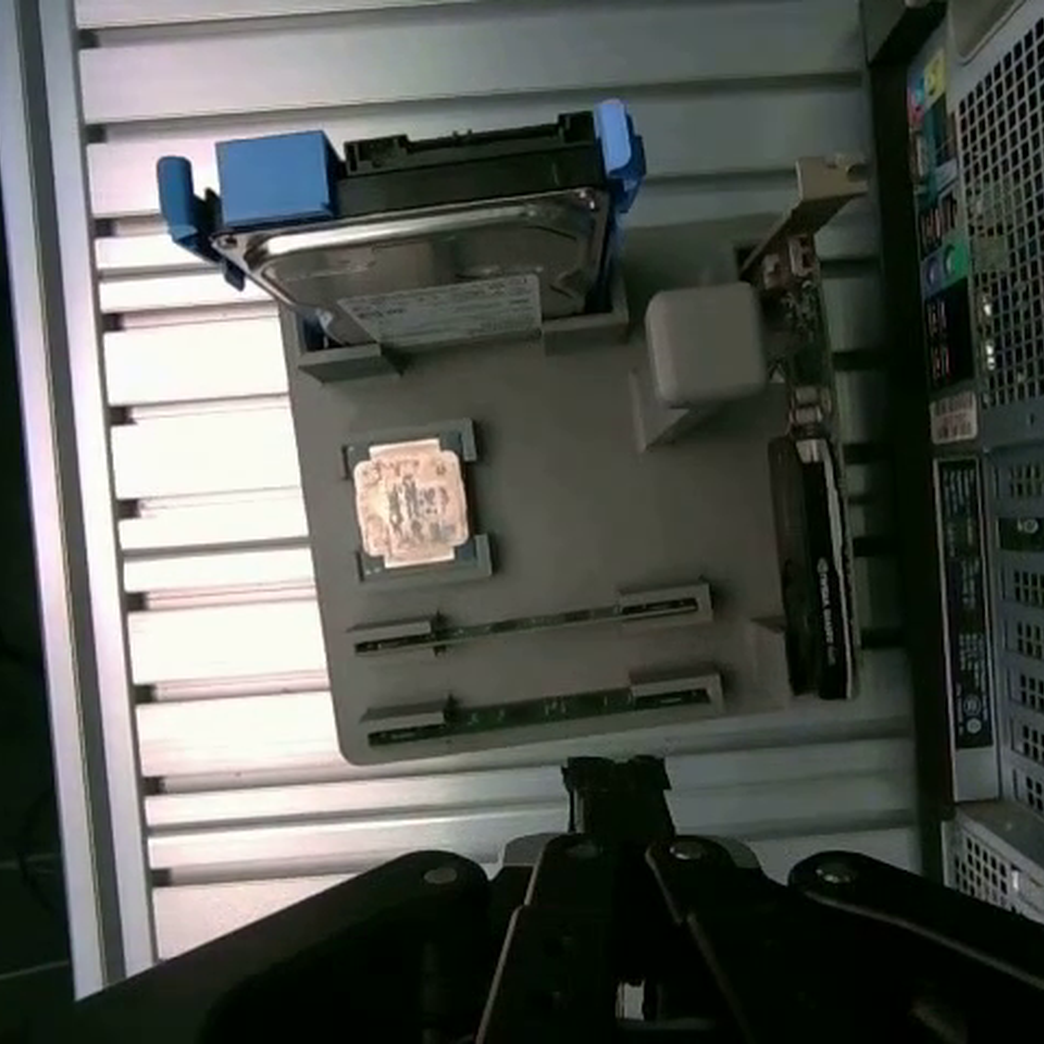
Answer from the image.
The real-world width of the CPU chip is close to 45 mm.
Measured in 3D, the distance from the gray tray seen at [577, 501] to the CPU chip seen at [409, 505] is 68 mm.
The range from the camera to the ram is 352 mm.
